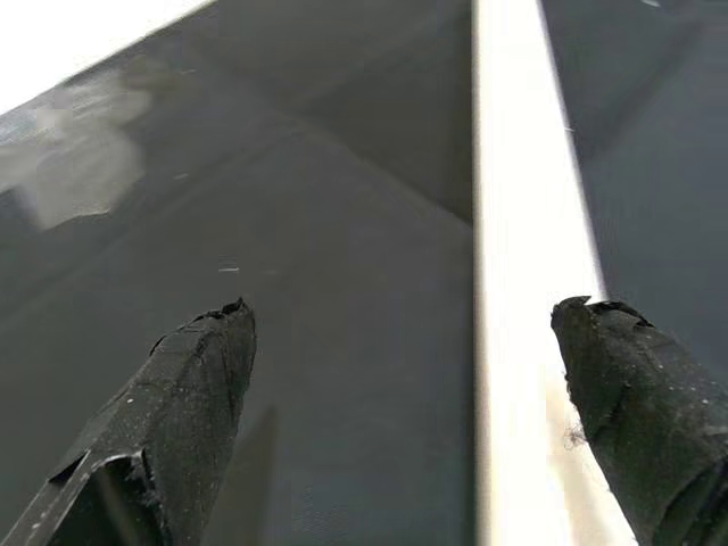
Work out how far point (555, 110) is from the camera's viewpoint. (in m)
0.226
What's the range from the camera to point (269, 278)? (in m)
0.193
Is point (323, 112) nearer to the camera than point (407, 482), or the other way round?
point (407, 482)
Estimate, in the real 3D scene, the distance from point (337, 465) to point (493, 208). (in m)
0.120
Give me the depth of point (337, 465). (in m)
0.147
